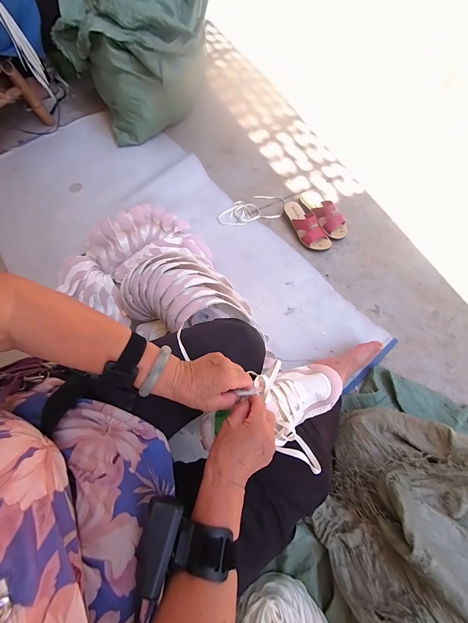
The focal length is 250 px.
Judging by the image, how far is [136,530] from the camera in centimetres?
26.3

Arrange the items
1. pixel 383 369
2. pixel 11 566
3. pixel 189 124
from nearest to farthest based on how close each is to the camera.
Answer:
pixel 11 566
pixel 383 369
pixel 189 124

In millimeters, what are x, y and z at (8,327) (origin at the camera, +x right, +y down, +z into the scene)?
(-207, 14, 234)

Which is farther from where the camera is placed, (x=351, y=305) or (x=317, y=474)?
(x=351, y=305)

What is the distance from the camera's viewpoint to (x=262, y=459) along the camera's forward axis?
0.309 m

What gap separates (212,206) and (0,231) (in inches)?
29.89

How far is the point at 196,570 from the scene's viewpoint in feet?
0.744

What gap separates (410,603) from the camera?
451 millimetres

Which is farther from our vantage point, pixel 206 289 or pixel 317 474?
pixel 206 289

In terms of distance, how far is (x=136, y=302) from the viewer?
0.610 meters

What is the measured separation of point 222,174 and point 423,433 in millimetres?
1045

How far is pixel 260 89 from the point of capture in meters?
1.142

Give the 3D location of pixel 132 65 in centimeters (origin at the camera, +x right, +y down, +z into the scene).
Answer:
(-34.6, -83.6, 86.5)

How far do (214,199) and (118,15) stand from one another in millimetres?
608

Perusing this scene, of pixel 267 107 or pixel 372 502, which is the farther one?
pixel 267 107

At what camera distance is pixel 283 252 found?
0.879 m

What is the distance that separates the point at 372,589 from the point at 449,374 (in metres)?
0.574

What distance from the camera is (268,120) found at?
3.659ft

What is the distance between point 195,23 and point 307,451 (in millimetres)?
1371

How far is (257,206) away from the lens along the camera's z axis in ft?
3.179

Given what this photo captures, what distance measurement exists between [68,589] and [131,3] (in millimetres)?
1337

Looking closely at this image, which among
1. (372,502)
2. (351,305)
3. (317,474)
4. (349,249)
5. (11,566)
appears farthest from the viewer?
(349,249)

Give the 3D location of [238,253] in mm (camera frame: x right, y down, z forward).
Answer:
(16, -199, 876)
